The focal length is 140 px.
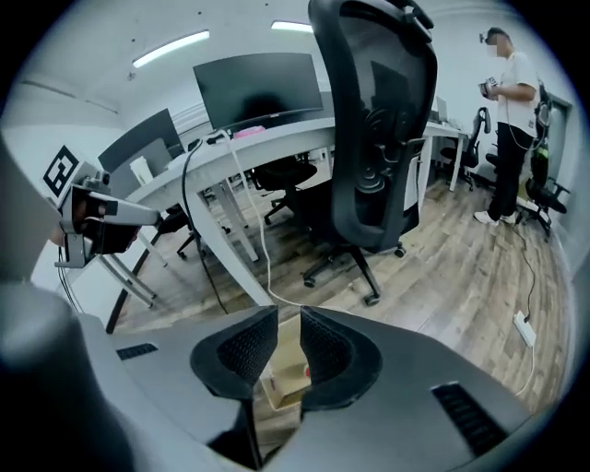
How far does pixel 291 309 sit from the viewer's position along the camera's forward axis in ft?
2.321

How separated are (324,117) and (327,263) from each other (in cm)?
90.6

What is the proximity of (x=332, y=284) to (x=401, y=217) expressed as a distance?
533 mm

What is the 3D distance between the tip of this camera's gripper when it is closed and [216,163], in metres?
0.307

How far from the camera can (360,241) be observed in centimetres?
40.1

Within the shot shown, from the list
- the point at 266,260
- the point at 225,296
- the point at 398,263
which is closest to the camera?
the point at 398,263

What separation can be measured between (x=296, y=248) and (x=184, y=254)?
128.9 centimetres

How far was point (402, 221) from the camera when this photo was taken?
14.50 inches

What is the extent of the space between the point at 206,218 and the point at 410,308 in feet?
3.043

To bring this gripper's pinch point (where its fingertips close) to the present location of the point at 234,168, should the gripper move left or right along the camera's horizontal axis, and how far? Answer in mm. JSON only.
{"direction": "left", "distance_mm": 127}

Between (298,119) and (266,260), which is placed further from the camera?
(266,260)

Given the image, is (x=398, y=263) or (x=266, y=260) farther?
(x=266, y=260)

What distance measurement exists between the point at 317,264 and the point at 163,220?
55.63 inches

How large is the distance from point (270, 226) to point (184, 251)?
108.6 centimetres

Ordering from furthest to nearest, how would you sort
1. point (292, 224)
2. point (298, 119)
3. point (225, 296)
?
1. point (292, 224)
2. point (225, 296)
3. point (298, 119)

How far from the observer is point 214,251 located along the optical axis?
1.251ft

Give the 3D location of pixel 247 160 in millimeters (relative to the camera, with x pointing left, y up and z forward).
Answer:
(104, 177, 292)

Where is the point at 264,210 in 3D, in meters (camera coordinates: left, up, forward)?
(0.355, 0.330, 1.708)

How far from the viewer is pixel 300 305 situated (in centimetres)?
70.9

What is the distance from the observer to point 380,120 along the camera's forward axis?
0.240m

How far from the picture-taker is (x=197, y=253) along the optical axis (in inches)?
51.85

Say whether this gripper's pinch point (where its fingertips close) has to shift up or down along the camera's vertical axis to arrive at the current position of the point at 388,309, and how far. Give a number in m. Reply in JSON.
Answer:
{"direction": "down", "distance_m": 0.305}

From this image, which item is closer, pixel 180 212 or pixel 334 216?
pixel 334 216

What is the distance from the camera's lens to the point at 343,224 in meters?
0.386

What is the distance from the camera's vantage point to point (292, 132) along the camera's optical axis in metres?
0.280

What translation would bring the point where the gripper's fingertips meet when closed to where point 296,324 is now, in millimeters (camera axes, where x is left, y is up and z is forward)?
(-24, -317, 429)

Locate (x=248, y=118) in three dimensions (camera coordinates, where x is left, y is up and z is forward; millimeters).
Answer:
(209, 566, 530)
